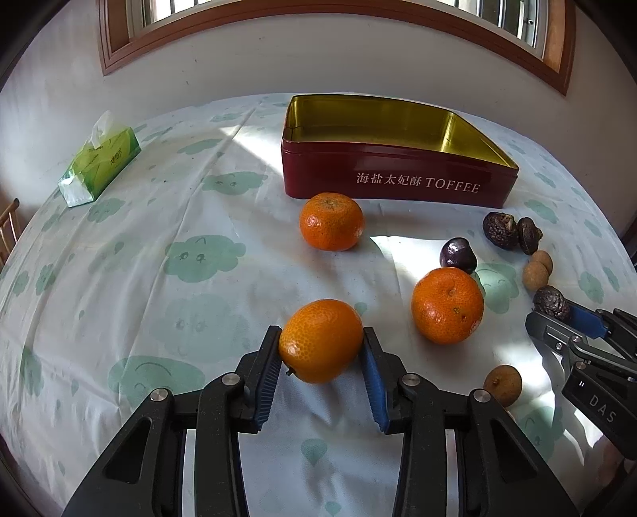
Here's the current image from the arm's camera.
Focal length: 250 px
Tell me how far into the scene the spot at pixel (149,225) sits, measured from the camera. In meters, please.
0.184

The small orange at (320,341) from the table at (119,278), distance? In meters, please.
0.172

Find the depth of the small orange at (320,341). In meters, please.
0.095

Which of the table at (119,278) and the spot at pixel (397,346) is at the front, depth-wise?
spot at pixel (397,346)

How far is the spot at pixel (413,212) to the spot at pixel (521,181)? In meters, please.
0.245

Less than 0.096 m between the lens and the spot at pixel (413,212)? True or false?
False

